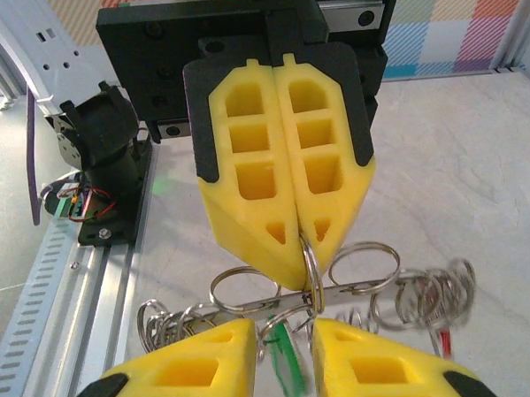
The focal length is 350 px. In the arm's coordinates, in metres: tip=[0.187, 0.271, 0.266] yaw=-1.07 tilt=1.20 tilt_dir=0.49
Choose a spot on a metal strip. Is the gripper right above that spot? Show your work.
Metal strip: pixel (22, 337)
Going straight down, the gripper lands: below the picture
Offset right in the picture: about -0.262 m
Offset up in the picture: about 0.104 m
Picture right, in the arm's axes = (cos(yaw), sin(yaw)) = (cos(-1.07), sin(-1.07)) = (0.480, -0.877)
Picture up, in the arm's axes = (-sin(yaw), cos(yaw)) = (0.877, 0.480)
Move = offset right * picture right + offset up * picture up = -0.262 * (0.480, -0.877) + 0.104 * (0.877, 0.480) = (-0.035, 0.280) m
Goal = tip + move = (0.187, 0.271) + (-0.035, 0.280) = (0.152, 0.551) m
Length of the move = sqrt((-0.035)^2 + 0.280^2) = 0.282 m
Lined up (within 0.02 m)? 0.282 >= 0.02, so no
